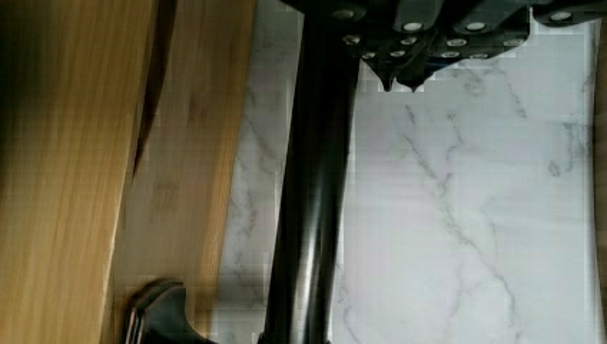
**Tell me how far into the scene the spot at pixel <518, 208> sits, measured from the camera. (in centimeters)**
22.1 cm

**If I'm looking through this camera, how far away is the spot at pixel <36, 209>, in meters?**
0.110 m

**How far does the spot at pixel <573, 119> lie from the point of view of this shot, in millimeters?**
223 mm

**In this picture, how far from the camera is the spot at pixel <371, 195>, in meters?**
0.226 m

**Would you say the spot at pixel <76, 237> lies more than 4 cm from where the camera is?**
yes

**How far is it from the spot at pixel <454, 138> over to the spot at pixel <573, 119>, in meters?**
0.060 m

